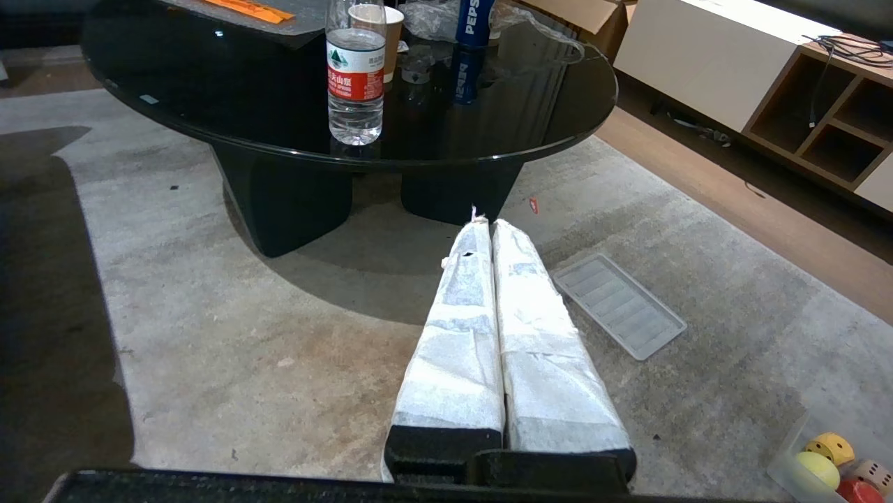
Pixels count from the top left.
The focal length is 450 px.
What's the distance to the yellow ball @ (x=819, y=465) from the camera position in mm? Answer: 754 mm
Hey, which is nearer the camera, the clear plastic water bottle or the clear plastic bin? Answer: The clear plastic water bottle
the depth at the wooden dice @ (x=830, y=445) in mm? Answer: 789 mm
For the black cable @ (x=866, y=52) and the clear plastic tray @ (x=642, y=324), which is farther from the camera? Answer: The black cable
